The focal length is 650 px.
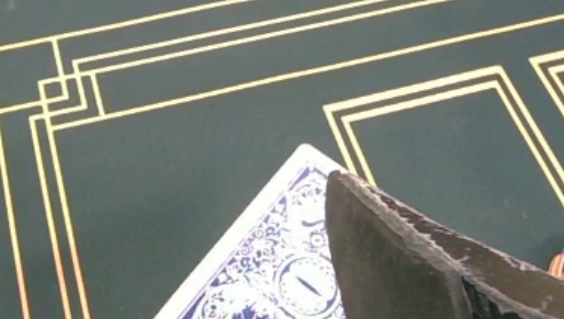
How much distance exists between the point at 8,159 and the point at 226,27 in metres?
0.101

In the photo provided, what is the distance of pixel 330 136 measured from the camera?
0.824ft

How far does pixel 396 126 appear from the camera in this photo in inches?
10.18

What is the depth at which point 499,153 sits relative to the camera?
0.860 ft

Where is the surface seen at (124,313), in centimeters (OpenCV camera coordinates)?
(-5.1, 5.0, 21.1)

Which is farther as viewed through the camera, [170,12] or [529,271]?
[170,12]

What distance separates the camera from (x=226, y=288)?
22.1 centimetres

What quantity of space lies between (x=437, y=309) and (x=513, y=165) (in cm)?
17.6

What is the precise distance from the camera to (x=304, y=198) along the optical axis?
239mm

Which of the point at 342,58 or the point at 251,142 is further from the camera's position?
the point at 342,58

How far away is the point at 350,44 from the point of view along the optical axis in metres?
0.270

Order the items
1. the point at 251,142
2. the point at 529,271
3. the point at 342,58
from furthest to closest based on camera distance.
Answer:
the point at 342,58 → the point at 251,142 → the point at 529,271

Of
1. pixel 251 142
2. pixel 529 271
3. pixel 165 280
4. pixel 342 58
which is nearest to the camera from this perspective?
pixel 529 271

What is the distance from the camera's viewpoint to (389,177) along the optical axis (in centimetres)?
24.9

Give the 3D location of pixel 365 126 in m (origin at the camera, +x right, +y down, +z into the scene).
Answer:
(0.031, -0.013, 0.256)

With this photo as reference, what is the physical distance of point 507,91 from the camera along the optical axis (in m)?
0.274

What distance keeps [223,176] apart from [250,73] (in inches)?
1.78

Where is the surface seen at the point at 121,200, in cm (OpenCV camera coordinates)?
(-5.6, 1.4, 22.6)

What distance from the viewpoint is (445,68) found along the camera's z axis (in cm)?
27.3

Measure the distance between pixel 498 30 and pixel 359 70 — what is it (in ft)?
0.215

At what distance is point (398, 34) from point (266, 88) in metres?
0.063

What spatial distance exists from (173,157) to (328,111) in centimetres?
6.3

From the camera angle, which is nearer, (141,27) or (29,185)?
(29,185)
